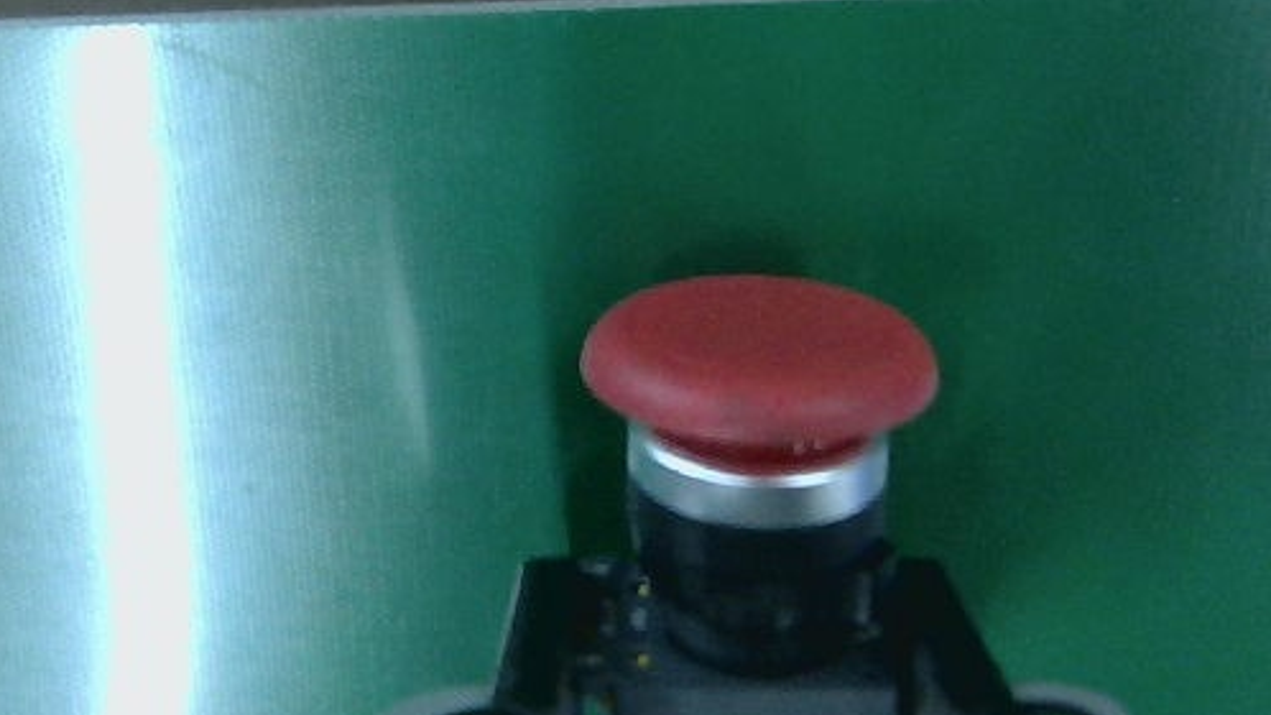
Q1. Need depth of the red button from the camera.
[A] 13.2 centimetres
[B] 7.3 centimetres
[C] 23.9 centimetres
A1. [A] 13.2 centimetres

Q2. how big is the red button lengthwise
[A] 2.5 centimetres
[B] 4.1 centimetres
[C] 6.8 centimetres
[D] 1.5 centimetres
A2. [B] 4.1 centimetres

